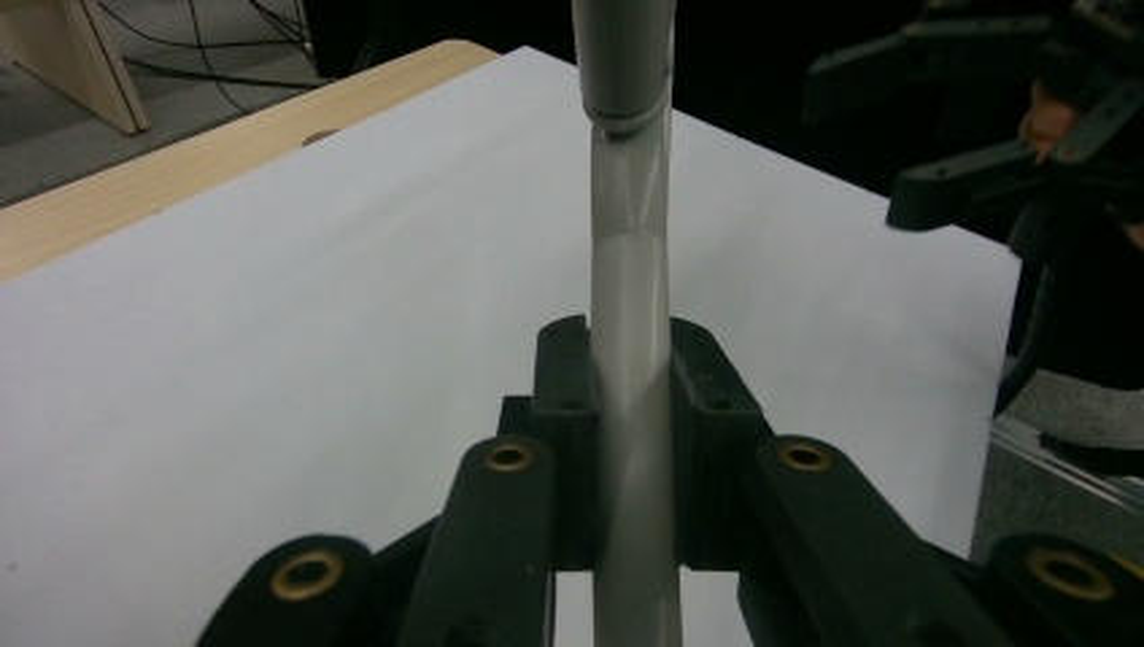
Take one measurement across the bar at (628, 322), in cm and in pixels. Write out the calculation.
Actual span ≈ 1.4 cm
Endpoints: (590, 323), (671, 322)
Apparent span = sqrt((671 - 590)^2 + (323 - 322)^2) = 81 px
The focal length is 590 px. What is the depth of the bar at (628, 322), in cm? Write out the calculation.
Distance from the camera = focal length * actual span / apparent span = 590 * 1.4 / 81 = 10.2 cm
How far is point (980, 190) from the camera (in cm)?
18.2
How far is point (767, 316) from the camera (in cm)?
38.8
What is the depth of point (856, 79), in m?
0.232
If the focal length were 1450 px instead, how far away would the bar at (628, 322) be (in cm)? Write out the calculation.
Distance from the camera = focal length * actual span / apparent span = 1450 * 1.4 / 81 = 25.1 cm
